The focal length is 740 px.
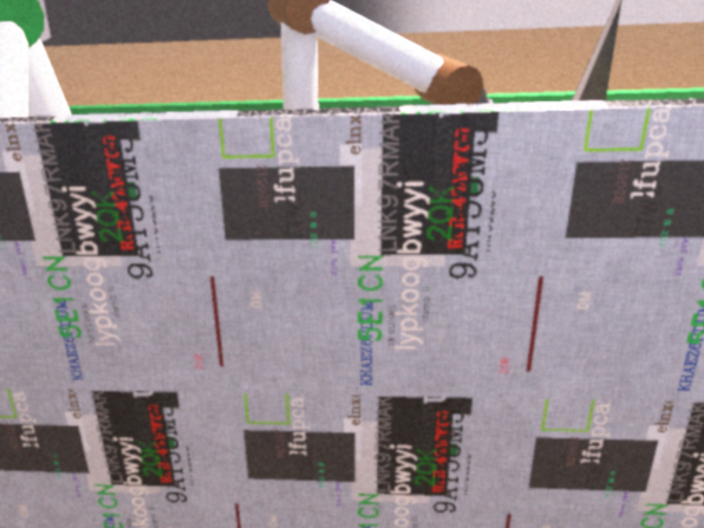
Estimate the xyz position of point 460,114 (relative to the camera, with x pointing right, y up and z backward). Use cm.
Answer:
(9.5, 13.2, -66.5)

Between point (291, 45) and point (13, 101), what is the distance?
20.61 inches

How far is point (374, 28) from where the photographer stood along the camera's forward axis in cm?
131.3

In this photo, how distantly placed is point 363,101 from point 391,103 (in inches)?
2.52

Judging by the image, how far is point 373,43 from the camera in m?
1.31

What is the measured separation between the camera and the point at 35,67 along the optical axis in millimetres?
1119

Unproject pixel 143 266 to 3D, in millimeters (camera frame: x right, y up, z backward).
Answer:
(-214, -3, -742)

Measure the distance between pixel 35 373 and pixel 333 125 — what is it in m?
0.45

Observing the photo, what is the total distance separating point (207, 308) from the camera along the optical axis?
0.77m

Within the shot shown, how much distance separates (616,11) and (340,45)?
0.45 meters

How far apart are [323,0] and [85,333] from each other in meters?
0.79

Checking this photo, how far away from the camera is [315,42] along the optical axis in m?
1.35

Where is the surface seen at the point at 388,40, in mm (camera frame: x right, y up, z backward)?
(64, 394, -1308)

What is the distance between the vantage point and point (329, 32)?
4.306ft

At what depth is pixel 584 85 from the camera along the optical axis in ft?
2.71

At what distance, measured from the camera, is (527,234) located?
2.379 ft

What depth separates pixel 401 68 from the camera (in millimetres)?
1317

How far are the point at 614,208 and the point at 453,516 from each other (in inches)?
16.70
